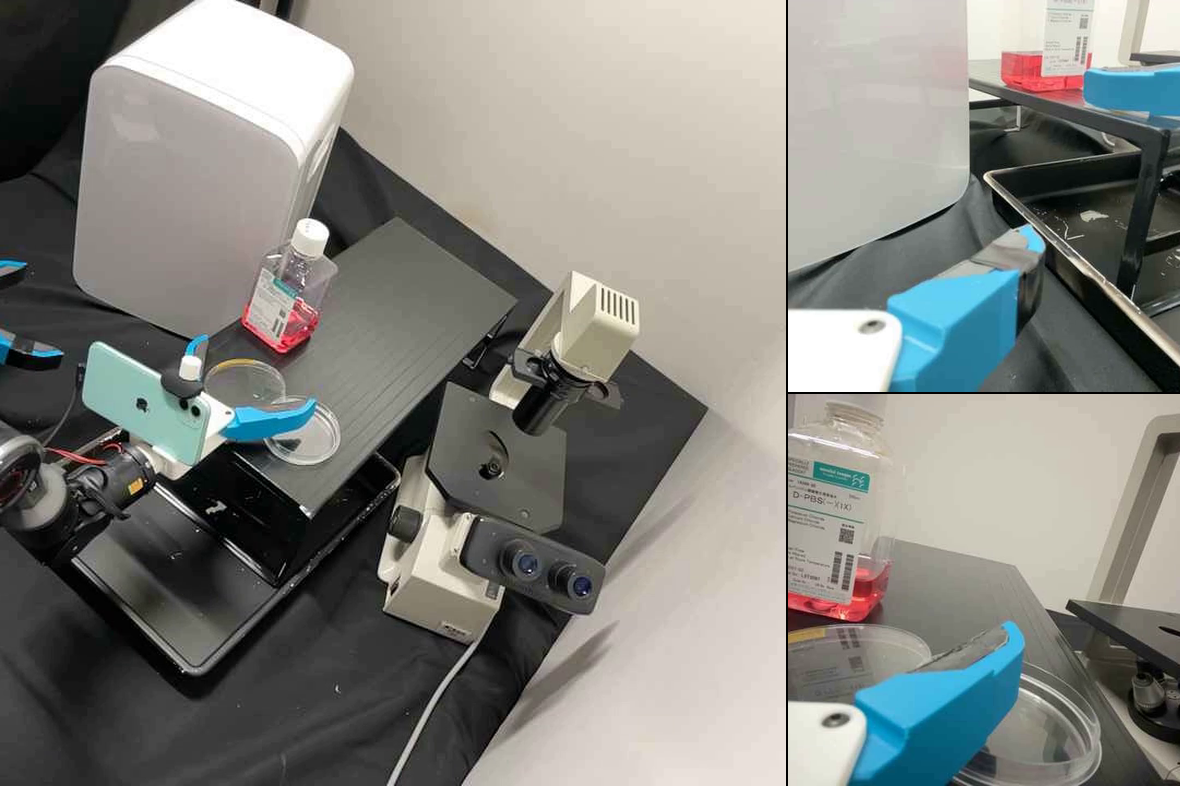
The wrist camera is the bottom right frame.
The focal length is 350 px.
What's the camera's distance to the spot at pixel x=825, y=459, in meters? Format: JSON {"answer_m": 0.194}
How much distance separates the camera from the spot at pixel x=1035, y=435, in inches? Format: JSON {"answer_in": 31.6}
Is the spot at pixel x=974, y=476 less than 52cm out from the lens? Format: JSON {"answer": false}
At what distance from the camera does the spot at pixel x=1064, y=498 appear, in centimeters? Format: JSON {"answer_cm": 82.3}
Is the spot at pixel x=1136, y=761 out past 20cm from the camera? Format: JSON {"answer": false}
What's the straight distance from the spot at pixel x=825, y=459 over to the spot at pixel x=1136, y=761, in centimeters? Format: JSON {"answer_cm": 21.1}
